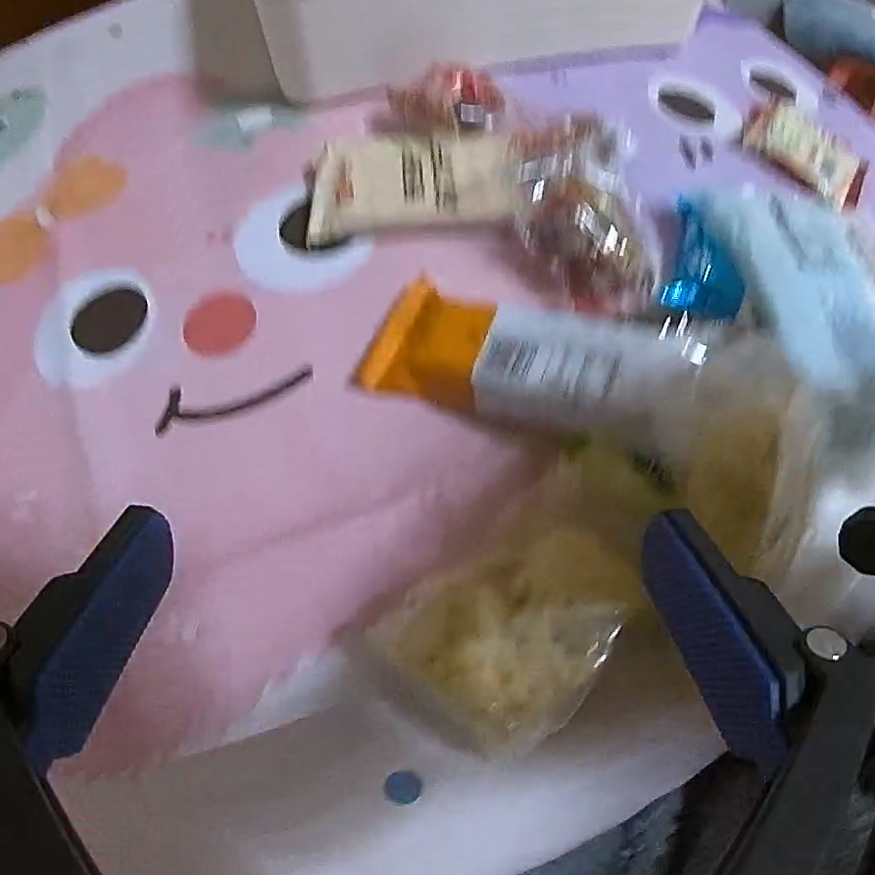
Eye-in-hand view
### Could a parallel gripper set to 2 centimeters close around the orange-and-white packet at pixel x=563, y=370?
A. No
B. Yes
A

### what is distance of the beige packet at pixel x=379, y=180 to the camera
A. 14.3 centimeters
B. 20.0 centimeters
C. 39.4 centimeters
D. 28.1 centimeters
D

